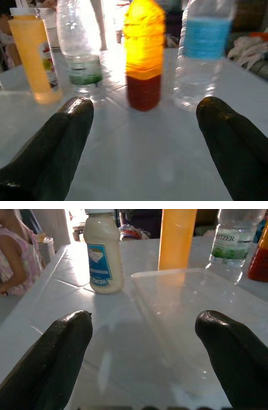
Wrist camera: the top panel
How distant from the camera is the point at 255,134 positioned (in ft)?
0.211

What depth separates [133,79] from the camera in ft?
0.942

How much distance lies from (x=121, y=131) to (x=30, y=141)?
20.4 cm

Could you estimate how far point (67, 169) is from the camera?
67 millimetres

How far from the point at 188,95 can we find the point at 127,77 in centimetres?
11.3

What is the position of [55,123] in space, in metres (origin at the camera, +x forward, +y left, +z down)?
(0.068, 0.032, 0.010)

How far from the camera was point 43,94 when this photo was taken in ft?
1.091

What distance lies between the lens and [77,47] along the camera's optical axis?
27.1 centimetres

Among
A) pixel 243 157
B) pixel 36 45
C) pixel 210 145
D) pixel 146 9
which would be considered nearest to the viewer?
pixel 243 157

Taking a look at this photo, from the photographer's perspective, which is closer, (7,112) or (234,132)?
(234,132)

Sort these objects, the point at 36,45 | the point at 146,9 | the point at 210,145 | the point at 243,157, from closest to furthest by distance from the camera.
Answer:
the point at 243,157
the point at 210,145
the point at 146,9
the point at 36,45

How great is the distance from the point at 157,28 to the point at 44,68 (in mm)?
217

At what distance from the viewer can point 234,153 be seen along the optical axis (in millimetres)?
68

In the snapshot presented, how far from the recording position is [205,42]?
0.778 ft

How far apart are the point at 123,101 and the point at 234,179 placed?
28.8 cm

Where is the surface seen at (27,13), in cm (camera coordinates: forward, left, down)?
(27.1, 17.2, -13.8)

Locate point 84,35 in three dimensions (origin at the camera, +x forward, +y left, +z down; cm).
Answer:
(26.7, 7.9, -10.1)

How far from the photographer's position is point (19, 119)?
30.2cm

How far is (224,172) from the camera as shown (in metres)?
0.075

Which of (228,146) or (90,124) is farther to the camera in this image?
(90,124)

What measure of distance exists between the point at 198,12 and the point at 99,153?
0.232m

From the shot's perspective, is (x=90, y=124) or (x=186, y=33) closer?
(x=90, y=124)

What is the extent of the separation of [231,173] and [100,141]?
0.195 metres
